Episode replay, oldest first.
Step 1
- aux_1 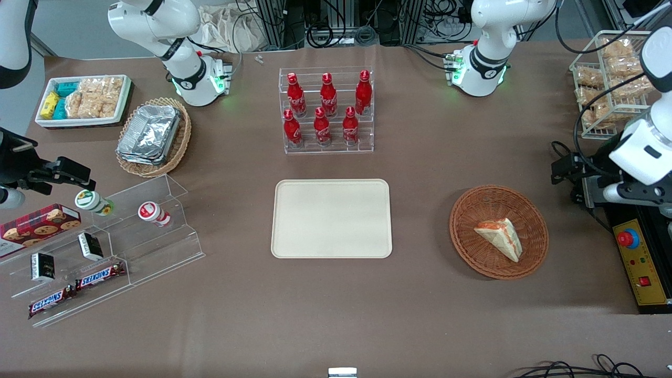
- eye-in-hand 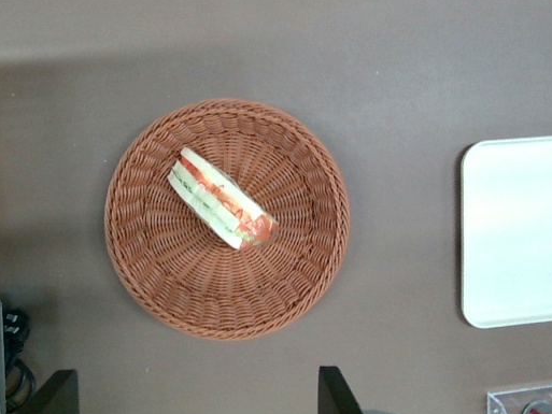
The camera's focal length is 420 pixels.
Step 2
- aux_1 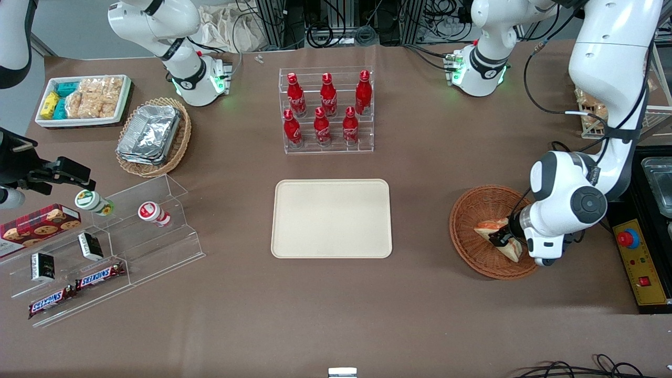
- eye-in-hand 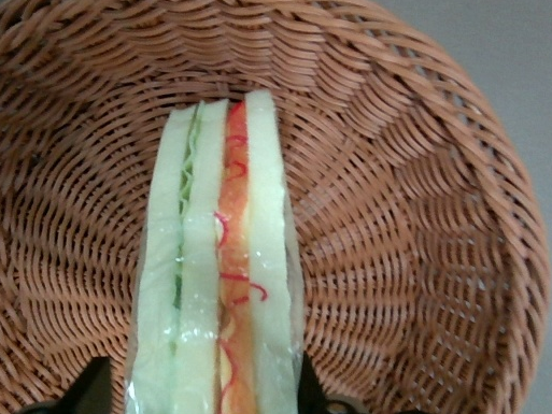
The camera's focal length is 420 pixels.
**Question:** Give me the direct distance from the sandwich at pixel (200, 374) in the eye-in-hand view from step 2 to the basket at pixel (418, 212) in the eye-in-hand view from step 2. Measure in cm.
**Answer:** 13.1 cm

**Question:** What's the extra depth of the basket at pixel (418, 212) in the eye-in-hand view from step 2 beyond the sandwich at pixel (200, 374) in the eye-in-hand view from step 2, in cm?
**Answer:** 8.4 cm

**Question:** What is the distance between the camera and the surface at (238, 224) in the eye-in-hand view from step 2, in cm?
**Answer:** 14.2 cm

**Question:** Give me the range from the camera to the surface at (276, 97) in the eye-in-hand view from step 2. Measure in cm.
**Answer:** 19.3 cm

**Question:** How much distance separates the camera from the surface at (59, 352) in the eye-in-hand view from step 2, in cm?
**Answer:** 23.0 cm

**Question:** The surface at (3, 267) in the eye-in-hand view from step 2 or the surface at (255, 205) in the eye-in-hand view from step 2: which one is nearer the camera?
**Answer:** The surface at (255, 205) in the eye-in-hand view from step 2

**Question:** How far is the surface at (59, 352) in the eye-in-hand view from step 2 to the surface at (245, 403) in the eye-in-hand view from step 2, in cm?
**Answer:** 16.3 cm

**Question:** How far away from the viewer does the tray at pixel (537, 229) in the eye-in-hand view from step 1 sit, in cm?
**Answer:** 60.3 cm

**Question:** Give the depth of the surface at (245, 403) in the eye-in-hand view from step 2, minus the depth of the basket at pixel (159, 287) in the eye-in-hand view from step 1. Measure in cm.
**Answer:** -40.8 cm

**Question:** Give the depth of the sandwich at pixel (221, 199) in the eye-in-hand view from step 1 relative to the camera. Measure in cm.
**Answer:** 44.9 cm

